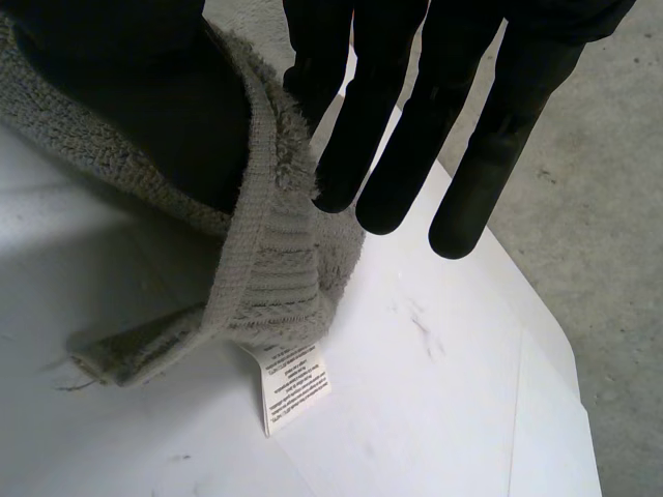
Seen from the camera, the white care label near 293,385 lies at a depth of 18.4 cm.
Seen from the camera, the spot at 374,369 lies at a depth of 23.1 cm.
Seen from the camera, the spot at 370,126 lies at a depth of 13.4 cm.
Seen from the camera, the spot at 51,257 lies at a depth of 13.9 cm.
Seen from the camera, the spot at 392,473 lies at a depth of 19.7 cm.
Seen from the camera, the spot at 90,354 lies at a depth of 13.2 cm.
